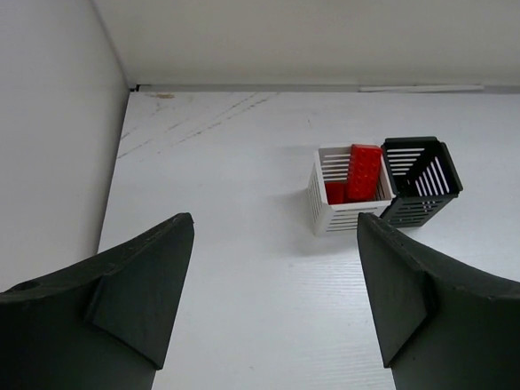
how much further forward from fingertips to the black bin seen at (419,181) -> 0.227 m
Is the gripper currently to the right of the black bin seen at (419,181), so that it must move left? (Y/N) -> N
